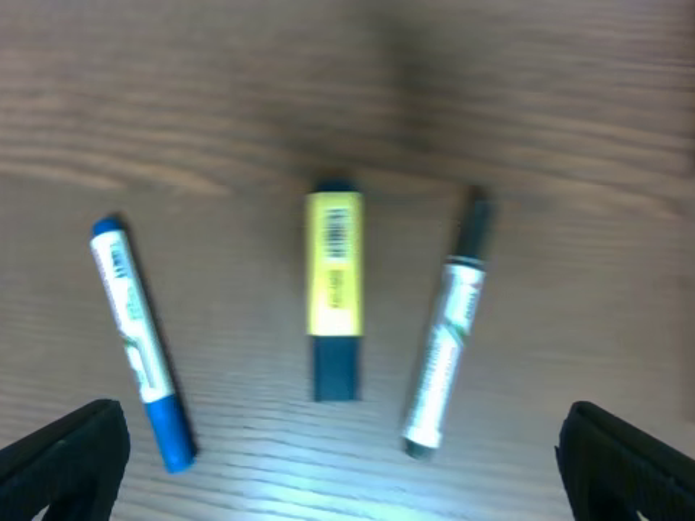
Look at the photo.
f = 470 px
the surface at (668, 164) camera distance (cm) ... 26.2
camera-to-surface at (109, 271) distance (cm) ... 24.7
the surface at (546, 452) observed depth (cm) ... 24.7
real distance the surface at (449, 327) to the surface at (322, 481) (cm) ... 10.6
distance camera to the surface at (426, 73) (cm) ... 27.1
